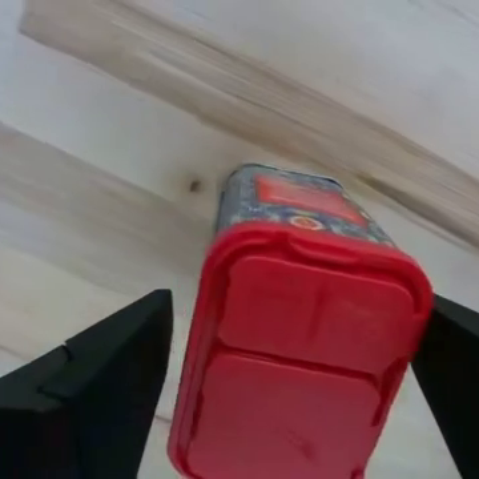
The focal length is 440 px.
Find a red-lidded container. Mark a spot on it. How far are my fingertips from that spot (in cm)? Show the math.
Where the fingertips would meet: at (297, 311), depth ≈ 10.9 cm
Red-lidded container: at (316, 298), depth ≈ 8.5 cm
Ahead = object depth − fingertip depth = 8.5 − 10.9 = -2.4 cm
Right of the fingertips ≈ 0.1 cm
Down from the fingertips ≈ -0.7 cm
Distance = √(ahead² + right² + down²) = √((-2.4)² + 0.1² + (-0.7)²) = 2.5 cm
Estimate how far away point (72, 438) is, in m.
0.060
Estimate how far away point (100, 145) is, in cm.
15.6
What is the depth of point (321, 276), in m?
0.084
